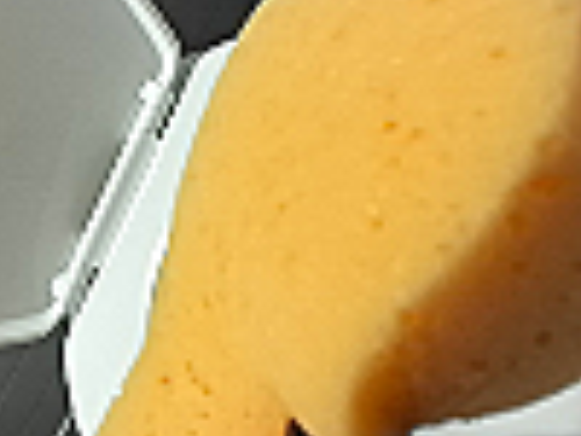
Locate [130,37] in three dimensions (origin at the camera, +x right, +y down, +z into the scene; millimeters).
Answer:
(-131, -148, 403)

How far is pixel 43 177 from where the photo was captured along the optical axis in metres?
0.400

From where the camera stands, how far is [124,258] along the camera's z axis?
1.383 feet

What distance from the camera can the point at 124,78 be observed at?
410mm

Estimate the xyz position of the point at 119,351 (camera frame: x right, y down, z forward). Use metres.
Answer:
(-0.139, 0.108, 0.401)

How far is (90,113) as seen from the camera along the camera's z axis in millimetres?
404

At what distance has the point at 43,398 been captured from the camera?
88.3cm

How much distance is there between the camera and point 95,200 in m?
0.428

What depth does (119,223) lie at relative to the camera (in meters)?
0.428

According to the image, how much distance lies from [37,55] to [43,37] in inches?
0.55

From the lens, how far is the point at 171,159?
1.362 ft

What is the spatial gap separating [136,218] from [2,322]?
5.80 inches

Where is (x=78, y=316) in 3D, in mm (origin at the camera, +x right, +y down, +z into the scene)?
(-189, 88, 436)

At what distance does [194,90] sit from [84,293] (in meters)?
0.203

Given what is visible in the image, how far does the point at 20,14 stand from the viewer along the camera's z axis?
13.85 inches

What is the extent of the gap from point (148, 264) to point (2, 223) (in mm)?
123
